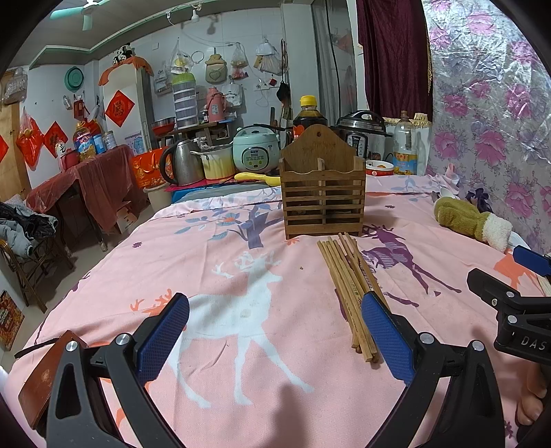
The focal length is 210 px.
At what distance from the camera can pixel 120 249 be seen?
15.35 inches

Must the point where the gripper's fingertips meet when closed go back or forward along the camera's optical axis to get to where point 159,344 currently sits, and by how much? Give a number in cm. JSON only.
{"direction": "back", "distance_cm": 5.9}

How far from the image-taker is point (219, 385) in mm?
144

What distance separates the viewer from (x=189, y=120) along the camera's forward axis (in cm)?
176.8

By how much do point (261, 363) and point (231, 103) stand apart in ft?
7.740

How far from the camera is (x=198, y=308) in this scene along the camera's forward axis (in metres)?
0.230

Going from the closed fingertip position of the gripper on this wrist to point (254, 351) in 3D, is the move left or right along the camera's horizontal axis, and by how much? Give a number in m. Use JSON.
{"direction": "left", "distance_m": 0.021}

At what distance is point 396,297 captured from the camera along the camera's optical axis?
8.51 inches

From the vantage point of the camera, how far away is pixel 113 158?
135.3 cm

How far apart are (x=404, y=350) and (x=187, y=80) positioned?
232.9 cm

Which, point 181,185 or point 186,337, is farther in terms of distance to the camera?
point 181,185

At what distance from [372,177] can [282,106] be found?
1.888 m

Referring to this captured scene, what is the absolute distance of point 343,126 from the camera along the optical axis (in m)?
0.871

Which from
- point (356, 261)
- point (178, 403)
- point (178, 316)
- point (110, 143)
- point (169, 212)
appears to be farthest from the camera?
point (110, 143)

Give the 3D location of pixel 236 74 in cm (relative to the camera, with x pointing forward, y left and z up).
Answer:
(182.3, 44.7, 176.6)

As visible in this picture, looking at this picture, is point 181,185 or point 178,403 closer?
point 178,403

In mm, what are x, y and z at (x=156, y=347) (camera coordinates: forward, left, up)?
(69, 50, -47)

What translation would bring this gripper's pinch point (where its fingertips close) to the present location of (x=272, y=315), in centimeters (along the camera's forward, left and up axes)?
(8.8, 0.5, -5.3)

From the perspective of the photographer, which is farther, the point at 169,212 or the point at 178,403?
the point at 169,212

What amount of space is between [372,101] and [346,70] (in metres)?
1.458

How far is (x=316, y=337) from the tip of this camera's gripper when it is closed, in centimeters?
9.5

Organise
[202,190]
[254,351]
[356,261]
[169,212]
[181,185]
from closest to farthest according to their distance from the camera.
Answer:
[254,351] < [356,261] < [169,212] < [202,190] < [181,185]

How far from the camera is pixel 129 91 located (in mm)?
1452

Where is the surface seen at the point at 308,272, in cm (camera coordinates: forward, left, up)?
(28.3, -4.3, -5.2)

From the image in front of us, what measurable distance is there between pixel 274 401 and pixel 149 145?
2514mm

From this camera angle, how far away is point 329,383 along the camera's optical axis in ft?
0.462

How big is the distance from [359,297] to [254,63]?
251.1 centimetres
